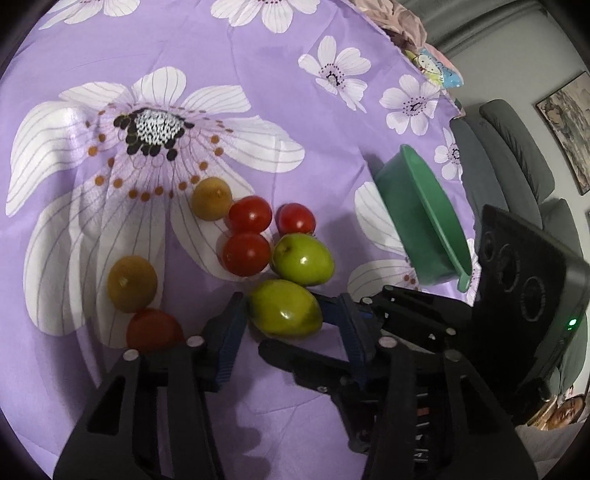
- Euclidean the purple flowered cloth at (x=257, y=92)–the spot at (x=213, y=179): 0.175 meters
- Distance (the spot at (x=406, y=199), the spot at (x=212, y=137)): 0.191 meters
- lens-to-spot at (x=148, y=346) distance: 0.072 meters
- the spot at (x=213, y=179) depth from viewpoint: 0.128 meters
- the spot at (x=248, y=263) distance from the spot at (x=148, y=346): 0.070 meters
